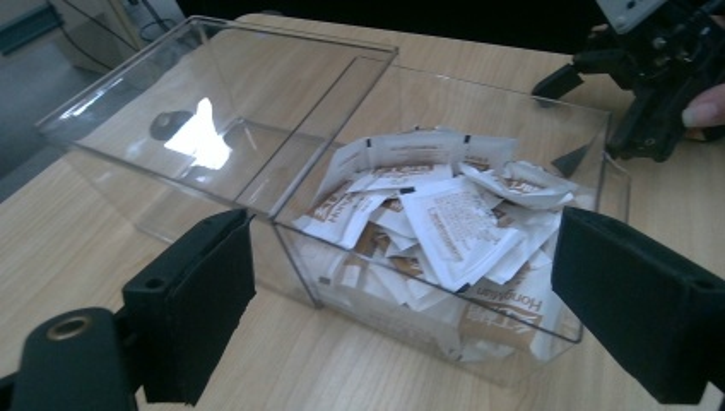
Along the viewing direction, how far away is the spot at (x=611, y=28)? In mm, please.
252
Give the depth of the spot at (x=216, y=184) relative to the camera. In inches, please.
13.3
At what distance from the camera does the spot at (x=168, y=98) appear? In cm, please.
30.9
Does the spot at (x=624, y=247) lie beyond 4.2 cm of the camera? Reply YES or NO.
YES.
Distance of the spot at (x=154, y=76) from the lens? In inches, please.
11.3
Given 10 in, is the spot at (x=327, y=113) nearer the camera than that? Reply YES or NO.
YES.
